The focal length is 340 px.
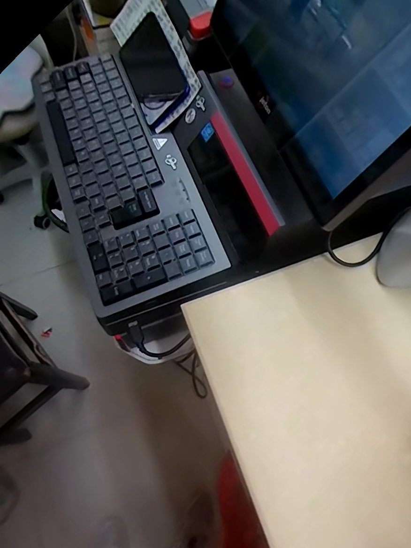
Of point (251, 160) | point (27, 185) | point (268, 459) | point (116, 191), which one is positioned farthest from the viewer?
point (27, 185)

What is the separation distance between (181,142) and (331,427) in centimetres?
36.4

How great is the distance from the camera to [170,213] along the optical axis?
0.398 meters

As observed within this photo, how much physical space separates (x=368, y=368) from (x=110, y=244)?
307 millimetres

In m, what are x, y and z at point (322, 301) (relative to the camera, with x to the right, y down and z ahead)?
(0.126, 0.029, 0.361)

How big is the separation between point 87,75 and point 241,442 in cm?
49.3

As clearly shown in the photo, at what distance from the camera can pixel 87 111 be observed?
44.7 cm

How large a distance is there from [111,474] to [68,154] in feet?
3.349

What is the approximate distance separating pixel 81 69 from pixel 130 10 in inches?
4.35

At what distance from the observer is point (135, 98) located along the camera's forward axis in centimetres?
46.4

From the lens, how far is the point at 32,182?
1238 millimetres

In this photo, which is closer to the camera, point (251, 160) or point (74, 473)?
point (251, 160)

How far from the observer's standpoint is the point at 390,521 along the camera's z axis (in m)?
0.286

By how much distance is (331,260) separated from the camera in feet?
1.239

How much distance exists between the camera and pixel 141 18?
0.475 metres

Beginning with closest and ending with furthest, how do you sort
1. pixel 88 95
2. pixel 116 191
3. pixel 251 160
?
pixel 251 160 → pixel 116 191 → pixel 88 95

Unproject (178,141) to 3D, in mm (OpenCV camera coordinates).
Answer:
(-35, -171, 434)

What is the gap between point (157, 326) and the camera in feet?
1.542

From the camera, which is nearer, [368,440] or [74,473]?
[368,440]

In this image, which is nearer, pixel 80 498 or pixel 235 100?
pixel 235 100

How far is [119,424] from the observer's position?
1101 mm

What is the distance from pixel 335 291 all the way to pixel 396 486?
184 mm

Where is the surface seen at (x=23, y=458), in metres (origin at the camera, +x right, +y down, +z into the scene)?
(-0.563, 0.571, 1.041)
